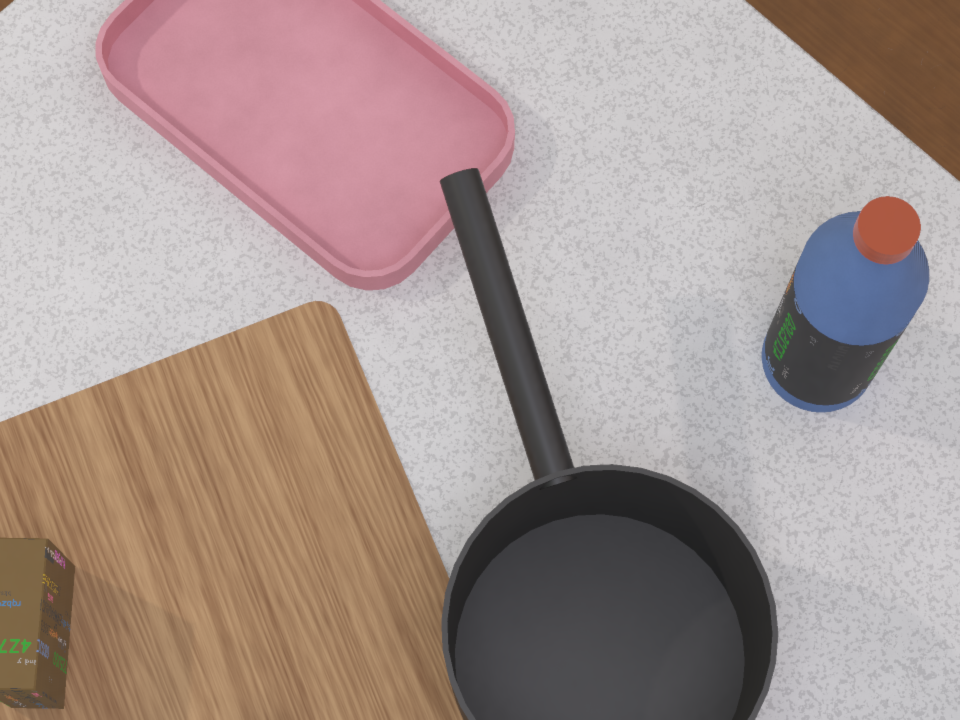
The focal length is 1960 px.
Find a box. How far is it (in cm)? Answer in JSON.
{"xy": [34, 622], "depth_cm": 101.4}
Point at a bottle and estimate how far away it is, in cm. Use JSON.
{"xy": [846, 305], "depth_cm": 97.6}
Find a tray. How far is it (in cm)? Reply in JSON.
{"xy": [314, 119], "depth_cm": 117.7}
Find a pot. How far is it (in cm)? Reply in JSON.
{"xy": [593, 562], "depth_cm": 109.3}
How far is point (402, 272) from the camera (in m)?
1.136
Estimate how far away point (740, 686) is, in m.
1.072
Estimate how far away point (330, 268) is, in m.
1.139
